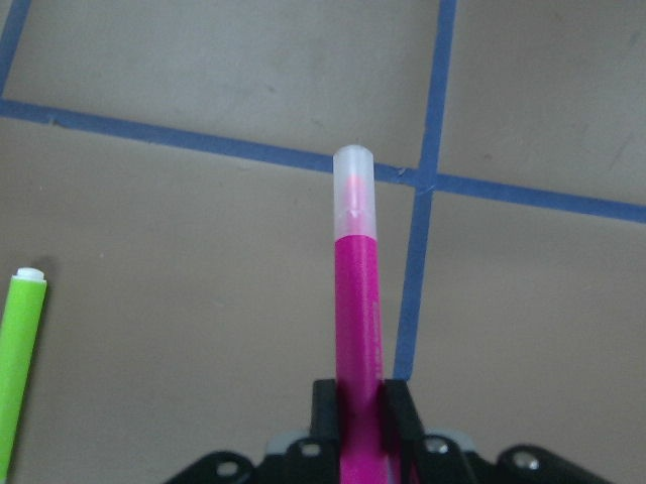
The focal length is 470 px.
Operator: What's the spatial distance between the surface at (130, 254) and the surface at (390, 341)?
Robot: 14.1 centimetres
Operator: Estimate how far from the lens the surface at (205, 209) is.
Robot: 24.9 centimetres
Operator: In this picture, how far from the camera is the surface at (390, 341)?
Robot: 24.1 centimetres
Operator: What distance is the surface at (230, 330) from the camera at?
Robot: 23.9 centimetres
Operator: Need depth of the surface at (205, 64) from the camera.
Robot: 26.3 centimetres
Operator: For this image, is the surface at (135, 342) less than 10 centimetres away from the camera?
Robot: no
